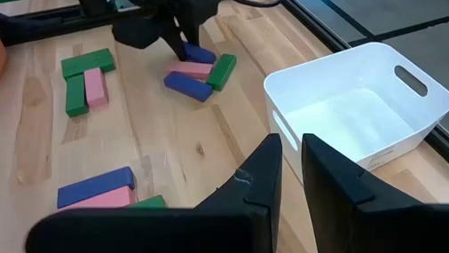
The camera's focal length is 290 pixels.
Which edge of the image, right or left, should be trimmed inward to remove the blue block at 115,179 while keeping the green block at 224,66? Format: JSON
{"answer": "left"}
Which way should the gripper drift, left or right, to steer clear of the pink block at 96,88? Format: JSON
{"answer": "right"}
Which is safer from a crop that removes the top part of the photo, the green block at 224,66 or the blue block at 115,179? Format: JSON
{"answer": "the blue block"}
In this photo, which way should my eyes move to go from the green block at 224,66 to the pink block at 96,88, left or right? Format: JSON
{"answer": "left"}
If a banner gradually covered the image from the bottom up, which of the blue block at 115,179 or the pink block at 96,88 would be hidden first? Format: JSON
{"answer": "the blue block"}
